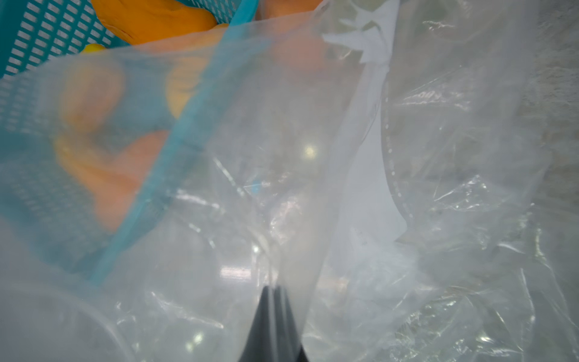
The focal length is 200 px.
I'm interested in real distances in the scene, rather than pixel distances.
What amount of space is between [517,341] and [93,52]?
1.990ft

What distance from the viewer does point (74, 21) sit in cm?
26.6

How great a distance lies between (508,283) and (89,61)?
56.0 centimetres

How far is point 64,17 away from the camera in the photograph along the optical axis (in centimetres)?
25.9

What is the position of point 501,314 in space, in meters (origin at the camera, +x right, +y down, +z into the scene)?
(0.242, 0.133, 0.218)

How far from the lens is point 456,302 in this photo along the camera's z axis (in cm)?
22.6

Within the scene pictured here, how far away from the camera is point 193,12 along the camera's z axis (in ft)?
0.778

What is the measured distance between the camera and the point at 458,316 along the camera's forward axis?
22.6 centimetres

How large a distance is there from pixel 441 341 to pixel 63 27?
0.590 m

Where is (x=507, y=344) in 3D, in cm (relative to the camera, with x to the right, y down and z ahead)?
(25.1, 16.5, 22.0)

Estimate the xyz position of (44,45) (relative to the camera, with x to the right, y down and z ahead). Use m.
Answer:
(-0.302, -0.165, 0.263)

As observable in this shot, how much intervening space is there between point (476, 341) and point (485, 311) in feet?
0.110

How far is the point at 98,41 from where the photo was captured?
0.961 ft

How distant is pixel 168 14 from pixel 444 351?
482mm

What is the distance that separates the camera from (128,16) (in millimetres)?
234

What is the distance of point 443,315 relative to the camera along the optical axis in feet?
0.752

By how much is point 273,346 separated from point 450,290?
26.4cm

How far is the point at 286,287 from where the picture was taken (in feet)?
0.826
